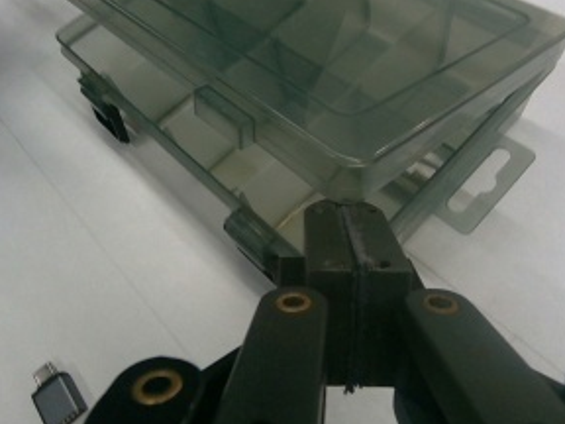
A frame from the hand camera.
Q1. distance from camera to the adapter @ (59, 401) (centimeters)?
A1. It's roughly 16.8 cm from the lens.

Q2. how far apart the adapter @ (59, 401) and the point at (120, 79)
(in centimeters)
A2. About 14.1 cm apart.

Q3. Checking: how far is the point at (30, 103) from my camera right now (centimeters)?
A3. 26.5 cm or so.

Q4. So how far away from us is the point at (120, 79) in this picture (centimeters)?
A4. It's roughly 20.4 cm from the lens.

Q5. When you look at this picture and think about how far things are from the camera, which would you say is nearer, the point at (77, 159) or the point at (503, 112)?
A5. The point at (503, 112).

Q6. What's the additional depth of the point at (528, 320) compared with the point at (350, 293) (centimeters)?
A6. Around 7.8 cm deeper.

